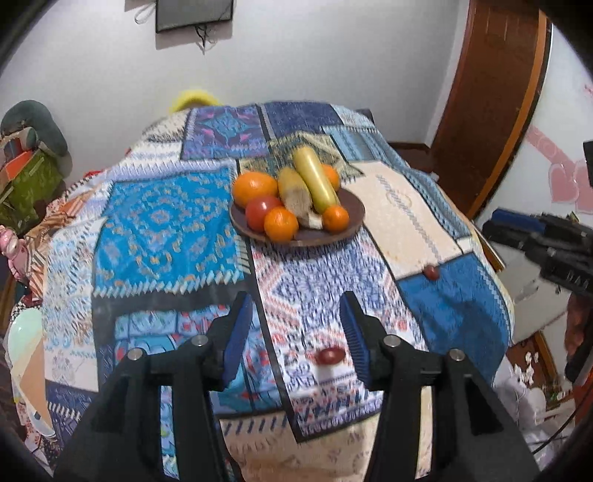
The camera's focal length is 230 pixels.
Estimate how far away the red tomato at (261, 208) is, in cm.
27.2
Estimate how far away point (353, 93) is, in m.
1.326
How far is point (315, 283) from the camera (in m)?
0.259
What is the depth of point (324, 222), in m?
0.279
